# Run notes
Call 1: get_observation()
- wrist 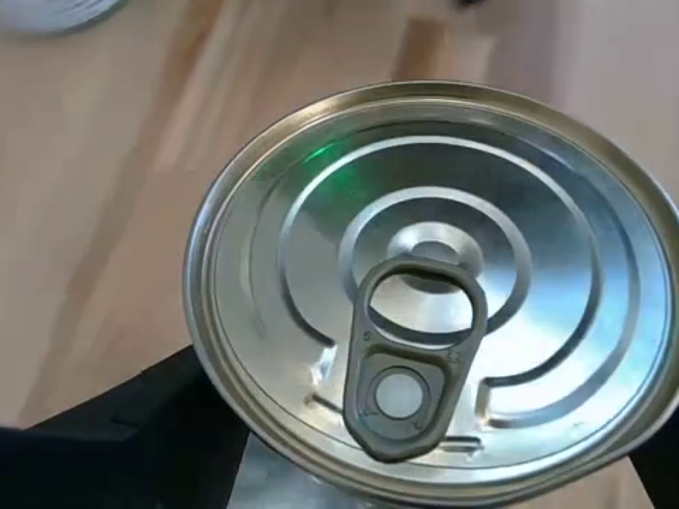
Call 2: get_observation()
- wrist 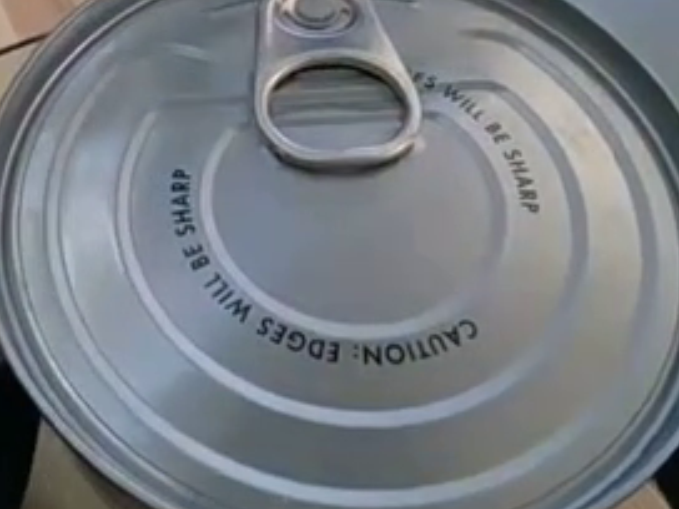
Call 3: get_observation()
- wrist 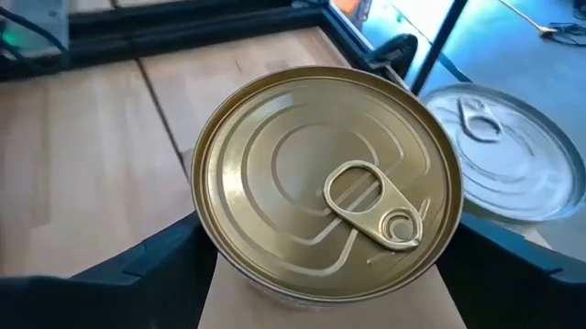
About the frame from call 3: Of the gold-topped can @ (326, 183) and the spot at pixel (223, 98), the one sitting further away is the spot at pixel (223, 98).
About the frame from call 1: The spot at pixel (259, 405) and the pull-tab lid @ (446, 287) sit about 3.6 centimeters from each other.
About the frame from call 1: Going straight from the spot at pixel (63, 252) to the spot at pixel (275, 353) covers 15.8 centimeters.
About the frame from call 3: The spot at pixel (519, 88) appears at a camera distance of 165.4 centimeters.
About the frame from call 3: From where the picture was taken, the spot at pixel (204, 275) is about 9.0 centimeters away.
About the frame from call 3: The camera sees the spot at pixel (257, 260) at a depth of 7.7 centimeters.
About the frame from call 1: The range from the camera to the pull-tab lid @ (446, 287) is 7.8 centimeters.
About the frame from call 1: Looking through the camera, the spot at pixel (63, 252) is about 19.7 centimeters away.
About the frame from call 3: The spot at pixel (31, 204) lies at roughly 24.0 centimeters from the camera.
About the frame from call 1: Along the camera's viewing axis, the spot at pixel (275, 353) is 7.7 centimeters out.
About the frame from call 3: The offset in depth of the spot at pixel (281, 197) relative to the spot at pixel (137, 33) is -26.3 centimeters.
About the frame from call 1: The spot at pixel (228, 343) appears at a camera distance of 7.7 centimeters.
